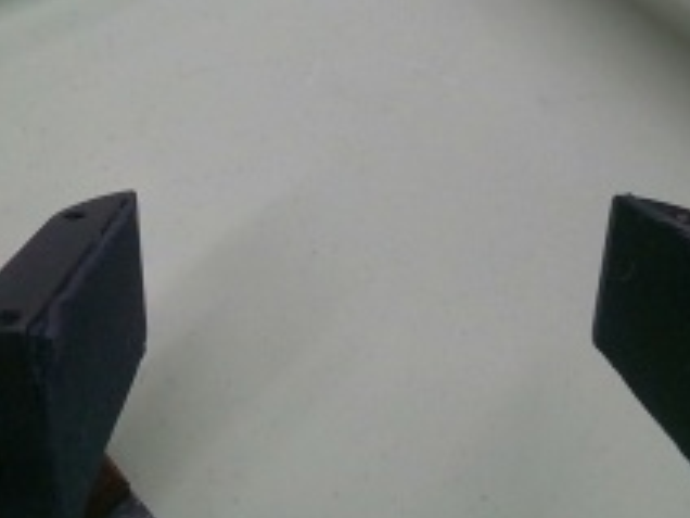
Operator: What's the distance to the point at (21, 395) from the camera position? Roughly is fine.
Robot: 7 cm
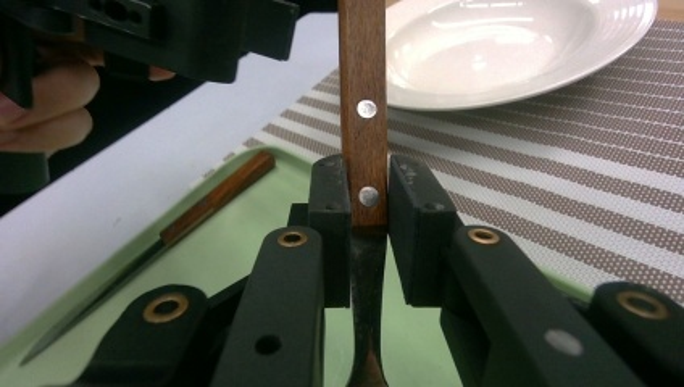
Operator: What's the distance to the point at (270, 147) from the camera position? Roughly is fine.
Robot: 27 cm
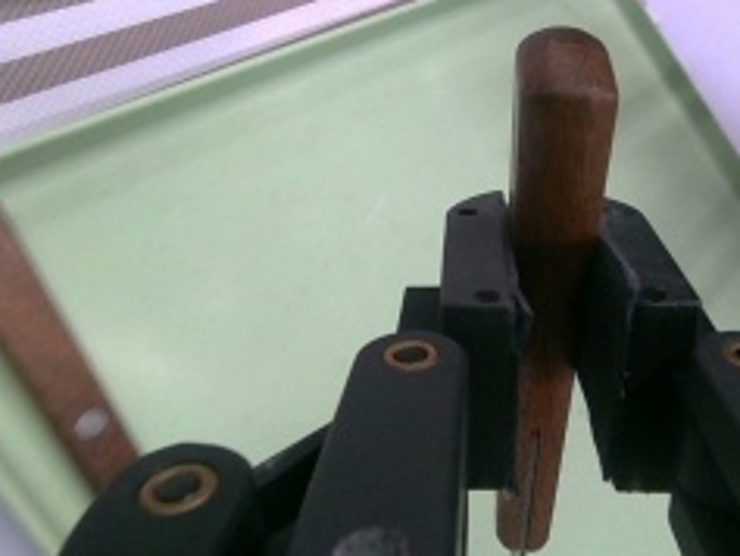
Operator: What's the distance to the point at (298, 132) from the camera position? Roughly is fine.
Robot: 24 cm
